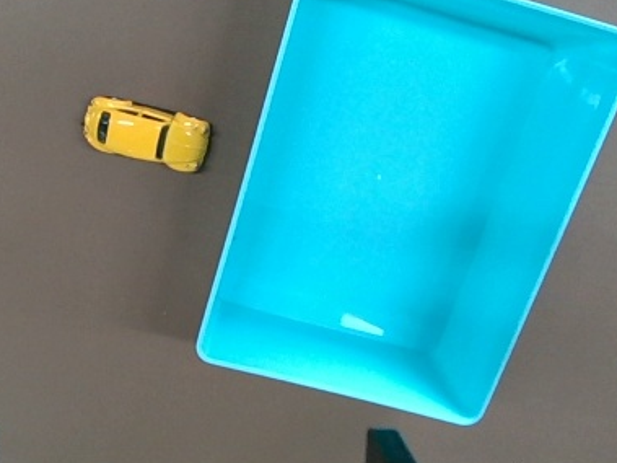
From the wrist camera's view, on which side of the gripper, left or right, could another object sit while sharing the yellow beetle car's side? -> left
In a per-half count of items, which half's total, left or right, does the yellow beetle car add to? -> left
